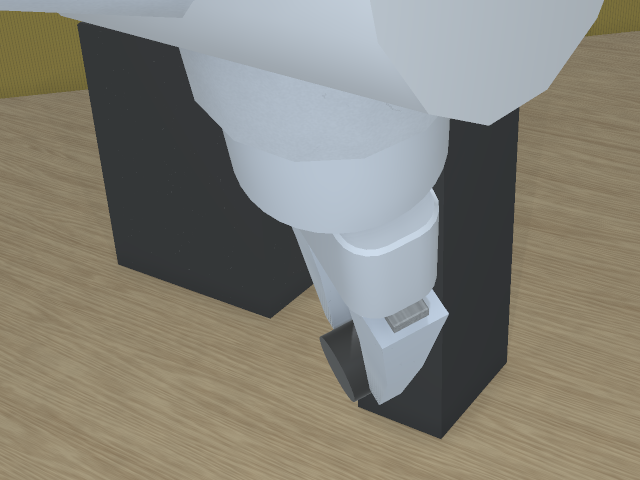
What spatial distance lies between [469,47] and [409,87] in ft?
0.064

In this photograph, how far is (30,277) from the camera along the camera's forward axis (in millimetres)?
2477

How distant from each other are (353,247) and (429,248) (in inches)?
1.09

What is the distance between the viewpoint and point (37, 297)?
7.862 ft

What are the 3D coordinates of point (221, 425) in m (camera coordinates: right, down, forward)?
(-0.188, 0.353, 1.963)

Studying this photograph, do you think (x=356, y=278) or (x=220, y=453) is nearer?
(x=356, y=278)

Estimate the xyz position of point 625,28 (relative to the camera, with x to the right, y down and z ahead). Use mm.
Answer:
(1124, -778, 3791)

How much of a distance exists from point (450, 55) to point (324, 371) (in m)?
1.922

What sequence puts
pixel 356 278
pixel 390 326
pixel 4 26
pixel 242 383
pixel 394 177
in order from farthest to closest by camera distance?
pixel 4 26, pixel 242 383, pixel 390 326, pixel 356 278, pixel 394 177

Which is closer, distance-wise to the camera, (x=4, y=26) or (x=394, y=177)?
(x=394, y=177)

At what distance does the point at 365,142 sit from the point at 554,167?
8.764 feet

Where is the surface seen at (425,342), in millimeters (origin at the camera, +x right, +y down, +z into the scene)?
(39, 38, 379)

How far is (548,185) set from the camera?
2.760 meters

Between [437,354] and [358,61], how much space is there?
5.388ft

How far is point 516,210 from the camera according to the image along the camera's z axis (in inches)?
104.24

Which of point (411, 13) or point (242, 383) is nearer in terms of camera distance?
point (411, 13)

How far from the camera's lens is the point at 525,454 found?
1.851m

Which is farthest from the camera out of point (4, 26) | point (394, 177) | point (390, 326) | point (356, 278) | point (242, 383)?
point (4, 26)

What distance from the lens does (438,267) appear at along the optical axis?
1715mm

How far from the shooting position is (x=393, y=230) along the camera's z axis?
316mm

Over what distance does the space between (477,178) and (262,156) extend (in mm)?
1477

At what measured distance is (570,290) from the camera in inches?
90.93

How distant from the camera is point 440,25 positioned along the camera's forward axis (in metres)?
0.191
